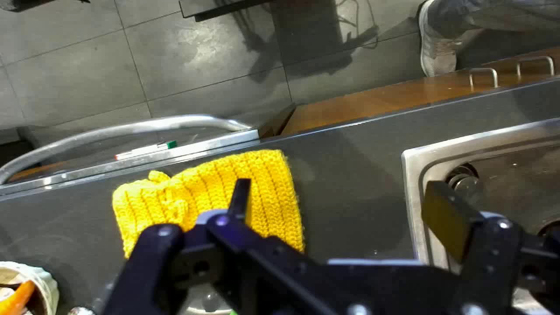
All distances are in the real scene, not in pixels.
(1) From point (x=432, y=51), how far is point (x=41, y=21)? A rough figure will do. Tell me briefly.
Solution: Straight-line distance, point (x=432, y=51) to point (x=41, y=21): 1594 millimetres.
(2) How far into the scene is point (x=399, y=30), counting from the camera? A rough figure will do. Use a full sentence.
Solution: The camera is separated from point (x=399, y=30) by 1197 millimetres.
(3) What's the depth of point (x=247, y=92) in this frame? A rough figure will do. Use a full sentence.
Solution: The camera sees point (x=247, y=92) at a depth of 1299 millimetres.
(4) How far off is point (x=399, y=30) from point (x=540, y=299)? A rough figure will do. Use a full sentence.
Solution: In the real scene, point (x=540, y=299) and point (x=399, y=30) are separated by 1253 millimetres, point to point.
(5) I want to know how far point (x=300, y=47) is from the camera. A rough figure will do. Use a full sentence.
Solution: Relative to the camera, point (x=300, y=47) sits at a depth of 1238 millimetres.
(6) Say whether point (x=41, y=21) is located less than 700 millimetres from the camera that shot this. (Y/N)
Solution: N
